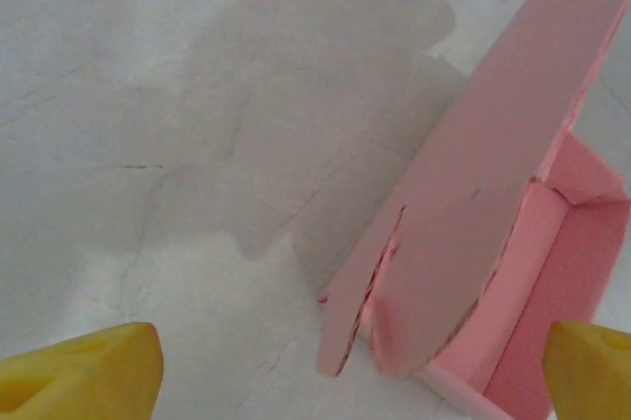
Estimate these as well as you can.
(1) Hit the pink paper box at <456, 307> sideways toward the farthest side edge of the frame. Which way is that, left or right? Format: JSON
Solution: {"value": "left"}
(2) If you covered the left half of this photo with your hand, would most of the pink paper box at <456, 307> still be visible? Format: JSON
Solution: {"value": "yes"}
